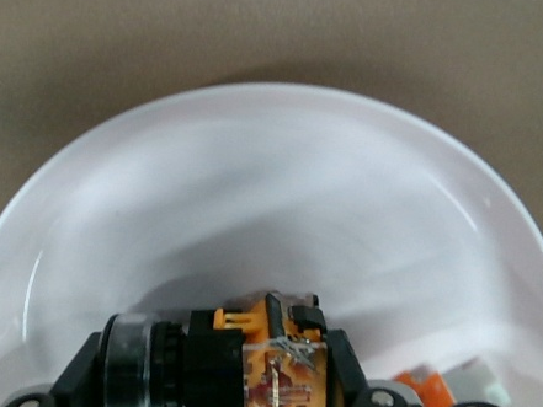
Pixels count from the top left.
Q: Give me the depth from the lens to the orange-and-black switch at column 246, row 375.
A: 13.5cm
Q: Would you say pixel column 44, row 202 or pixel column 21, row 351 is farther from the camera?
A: pixel column 21, row 351
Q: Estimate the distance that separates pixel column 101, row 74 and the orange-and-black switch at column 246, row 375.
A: 9.6cm
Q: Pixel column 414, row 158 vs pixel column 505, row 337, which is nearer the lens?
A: pixel column 414, row 158
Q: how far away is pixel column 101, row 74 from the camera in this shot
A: 13.5cm
